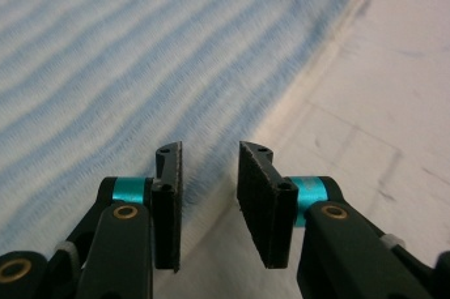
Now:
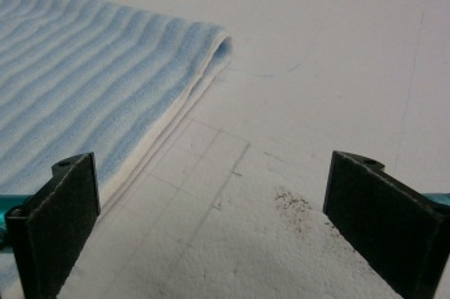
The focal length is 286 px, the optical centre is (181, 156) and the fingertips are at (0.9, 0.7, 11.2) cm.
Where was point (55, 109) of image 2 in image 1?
[130, 66]
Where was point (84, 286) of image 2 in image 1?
out of view
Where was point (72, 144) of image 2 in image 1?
[160, 123]
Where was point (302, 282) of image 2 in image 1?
out of view
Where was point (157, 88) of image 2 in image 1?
[270, 53]
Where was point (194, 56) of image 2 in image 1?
[320, 13]
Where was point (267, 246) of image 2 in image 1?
out of view
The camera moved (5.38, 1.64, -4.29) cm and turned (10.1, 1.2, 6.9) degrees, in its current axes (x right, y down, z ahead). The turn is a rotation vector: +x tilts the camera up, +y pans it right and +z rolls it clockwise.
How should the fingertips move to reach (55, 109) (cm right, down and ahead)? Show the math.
In image 1: (130, 66)
Lens distortion: small
With the camera's turn undone = (130, 66) rotated by (-10.1, -1.2, -6.9) degrees = (119, 125)
Shift in x = 119 - 55 = 64 px
Pixels from centre = 119 - 181 = -62 px
Depth = (focal length * move right - pixels from centre * move ahead) / shift = (286 * 5.38 - (-62) * (-4.29)) / 64 = (1538.68 - 265.98) / 64 = 1272.7 / 64 = 19.9 cm
Right of the camera = (x - centre x) * depth / focal length = (55 - 181) * 19.9 / 286 = -8.8 cm
Down from the camera = (y - centre y) * depth / focal length = (109 - 156) * 19.9 / 286 = -3.3 cm
From the fingertips = (right, down, depth) - fingertips = (-8.8, -3.3, 19.9) - (0.9, 0.7, 11.2) = (-9.7, -4.0, 8.7) cm
If I closed now, would that point be between the fingertips? no
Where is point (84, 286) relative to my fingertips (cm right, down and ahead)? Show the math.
In image 1: out of view, so can't triangulate
Depth by eye ~ 12.5 cm
Right of the camera = (x - centre x) * depth / focal length = (84 - 181) * 12.5 / 286 = -4.2 cm
Down from the camera = (y - centre y) * depth / focal length = (286 - 156) * 12.5 / 286 = 5.7 cm
From the fingertips = (right, down, depth) - fingertips = (-4.2, 5.7, 12.5) - (0.9, 0.7, 11.2) = (-5.1, 5.0, 1.3) cm
If I closed now, would that point be between the fingertips? no
